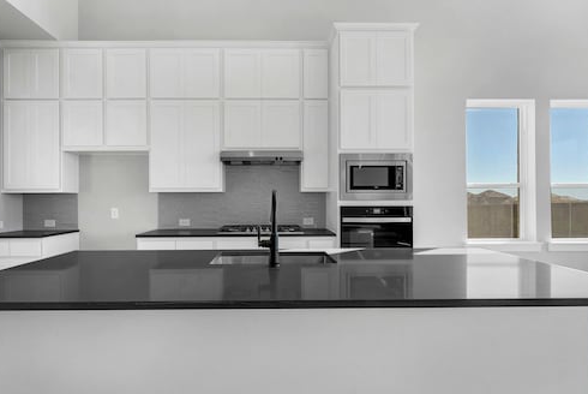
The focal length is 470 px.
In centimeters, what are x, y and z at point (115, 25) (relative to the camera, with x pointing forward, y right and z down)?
(503, -194, -186)

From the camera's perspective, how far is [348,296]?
1550mm

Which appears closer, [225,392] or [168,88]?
[225,392]

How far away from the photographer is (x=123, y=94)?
4.60 metres

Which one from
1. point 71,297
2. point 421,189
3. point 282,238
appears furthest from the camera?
point 421,189

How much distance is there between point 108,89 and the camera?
4591 millimetres

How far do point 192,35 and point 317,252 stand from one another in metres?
3.36

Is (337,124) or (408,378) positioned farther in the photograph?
(337,124)

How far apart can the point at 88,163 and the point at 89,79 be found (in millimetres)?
926

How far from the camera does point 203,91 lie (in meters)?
4.66

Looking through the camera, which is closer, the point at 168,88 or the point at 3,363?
the point at 3,363

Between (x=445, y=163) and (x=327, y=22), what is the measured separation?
2.02 m

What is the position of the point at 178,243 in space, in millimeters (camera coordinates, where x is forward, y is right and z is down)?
(4369, -1094, 435)

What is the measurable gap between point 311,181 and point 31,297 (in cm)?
344

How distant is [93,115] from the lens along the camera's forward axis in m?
4.59

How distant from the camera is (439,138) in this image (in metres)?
5.19

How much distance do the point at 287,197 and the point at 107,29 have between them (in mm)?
2687

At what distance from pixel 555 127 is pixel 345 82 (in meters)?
2.75

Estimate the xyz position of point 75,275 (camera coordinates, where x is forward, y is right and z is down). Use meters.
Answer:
(1.91, -0.92, 0.33)

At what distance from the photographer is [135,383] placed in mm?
1787

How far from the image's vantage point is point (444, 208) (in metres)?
5.22

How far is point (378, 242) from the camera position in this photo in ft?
14.4

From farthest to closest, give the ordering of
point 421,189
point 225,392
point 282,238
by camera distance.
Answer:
point 421,189, point 282,238, point 225,392
